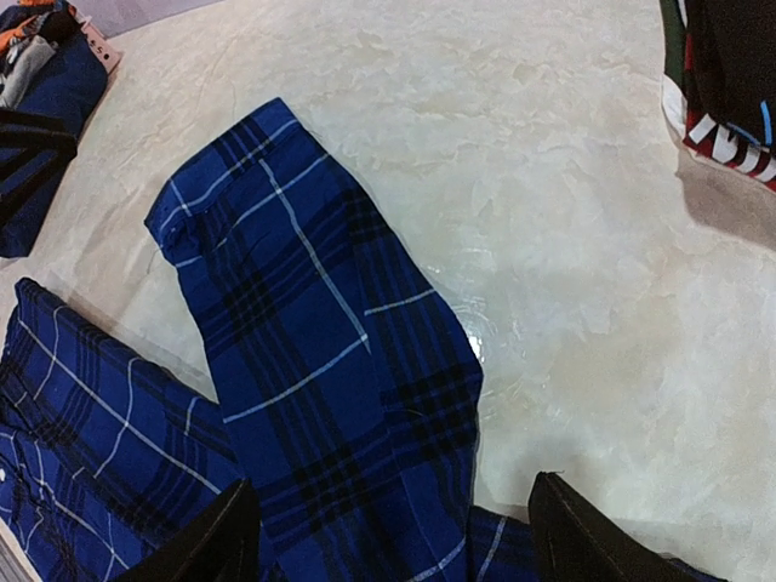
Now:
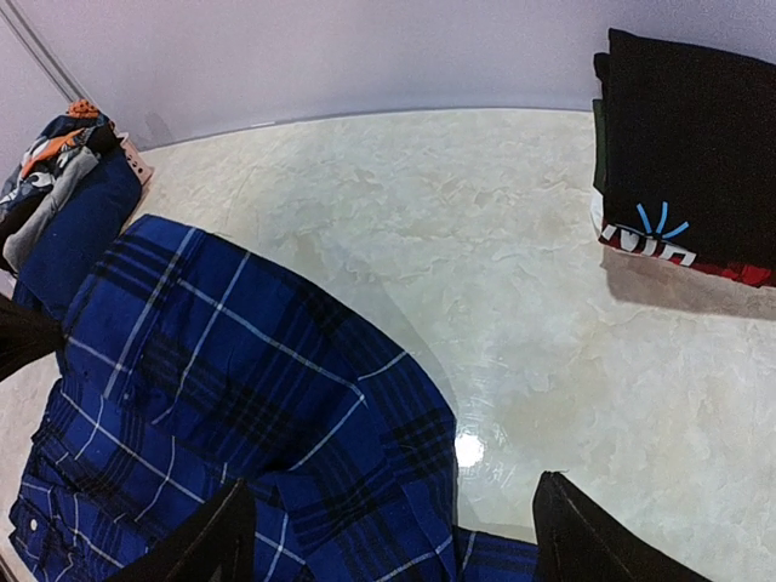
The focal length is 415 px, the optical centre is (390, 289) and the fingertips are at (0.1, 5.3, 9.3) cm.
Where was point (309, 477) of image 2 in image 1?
[275, 439]
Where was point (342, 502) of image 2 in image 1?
[318, 475]
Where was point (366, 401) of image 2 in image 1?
[369, 344]
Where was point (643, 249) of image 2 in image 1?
[740, 162]
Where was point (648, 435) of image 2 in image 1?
[721, 405]
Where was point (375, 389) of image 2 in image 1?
[383, 329]
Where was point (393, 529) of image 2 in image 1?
[389, 530]
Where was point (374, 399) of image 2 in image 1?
[380, 342]
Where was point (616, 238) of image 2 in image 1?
[709, 142]
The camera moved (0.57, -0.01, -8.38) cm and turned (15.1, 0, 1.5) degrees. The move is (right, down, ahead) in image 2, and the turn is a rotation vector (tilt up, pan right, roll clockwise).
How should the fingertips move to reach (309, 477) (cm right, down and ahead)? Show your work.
In image 1: (275, 439)
Lens distortion: too large to triangulate
Depth: about 26.2 cm
Right of the camera: about -5.5 cm
Down from the camera: about 12.9 cm
Offset = (right, down, depth) - fingertips = (-5.5, 12.9, 26.2) - (0.1, 5.3, 9.3) = (-5.6, 7.6, 16.9) cm
Between the fingers? no
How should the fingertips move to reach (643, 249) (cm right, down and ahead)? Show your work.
In image 1: (740, 162)
Lens distortion: too large to triangulate
Depth: about 25.4 cm
Right of the camera: about 17.8 cm
Down from the camera: about -2.9 cm
Offset = (right, down, depth) - fingertips = (17.8, -2.9, 25.4) - (0.1, 5.3, 9.3) = (17.7, -8.2, 16.1) cm
Between the fingers? no
